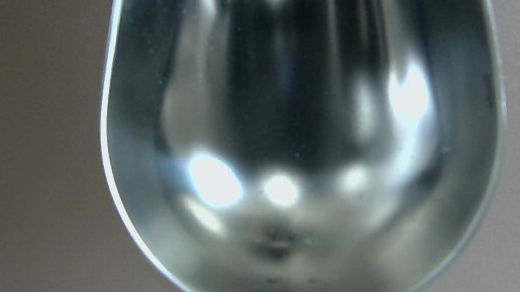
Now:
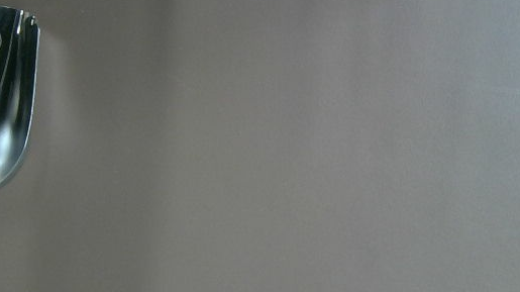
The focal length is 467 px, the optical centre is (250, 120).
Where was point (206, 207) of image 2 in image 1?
out of view
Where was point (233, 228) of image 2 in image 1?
out of view
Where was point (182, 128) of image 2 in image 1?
out of view
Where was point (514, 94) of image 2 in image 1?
out of view
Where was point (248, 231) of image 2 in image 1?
out of view
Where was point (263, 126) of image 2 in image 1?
out of view
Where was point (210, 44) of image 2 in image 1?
out of view
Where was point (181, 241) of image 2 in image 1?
out of view
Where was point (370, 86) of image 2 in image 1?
out of view
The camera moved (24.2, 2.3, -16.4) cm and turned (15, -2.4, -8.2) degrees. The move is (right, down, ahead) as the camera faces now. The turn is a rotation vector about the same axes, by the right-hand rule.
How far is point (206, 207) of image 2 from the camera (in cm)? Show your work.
Same point in image 1: out of view, so can't triangulate
Estimated depth ≈ 36.3 cm
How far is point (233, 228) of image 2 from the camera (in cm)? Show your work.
Same point in image 1: out of view, so can't triangulate
Estimated depth ≈ 36.4 cm
